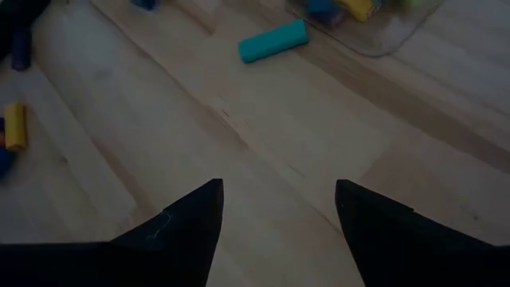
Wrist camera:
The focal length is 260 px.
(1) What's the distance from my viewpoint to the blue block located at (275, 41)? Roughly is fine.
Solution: about 0.28 meters
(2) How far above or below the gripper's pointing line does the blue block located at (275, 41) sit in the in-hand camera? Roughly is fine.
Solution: up: 0.06 meters
